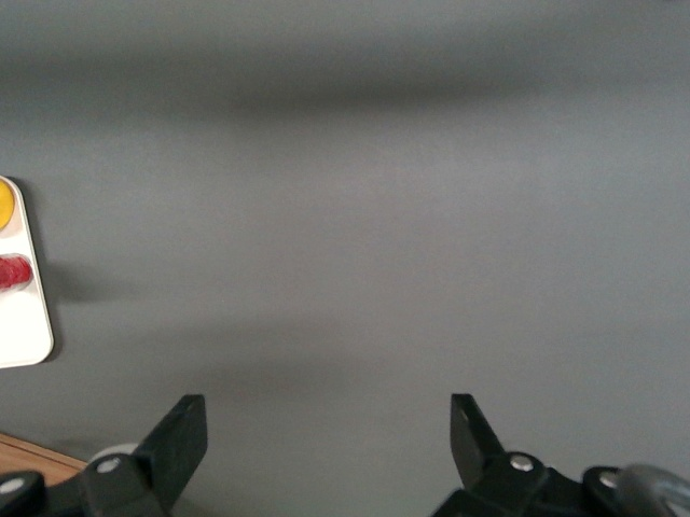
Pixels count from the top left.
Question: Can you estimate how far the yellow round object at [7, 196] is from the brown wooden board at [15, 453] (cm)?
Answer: approx. 35.8 cm

